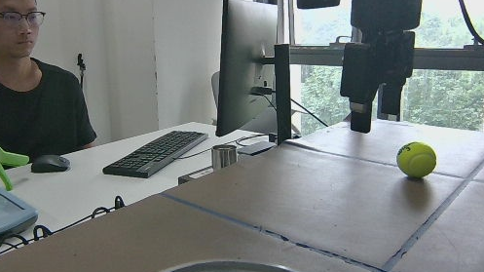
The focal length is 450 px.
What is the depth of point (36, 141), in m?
1.460
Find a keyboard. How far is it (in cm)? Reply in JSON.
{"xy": [161, 151], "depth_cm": 137.2}
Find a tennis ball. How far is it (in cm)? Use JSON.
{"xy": [416, 158], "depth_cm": 81.8}
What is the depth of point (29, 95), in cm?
146.1
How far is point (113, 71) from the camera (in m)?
2.691
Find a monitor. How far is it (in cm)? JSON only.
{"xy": [249, 21], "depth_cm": 115.7}
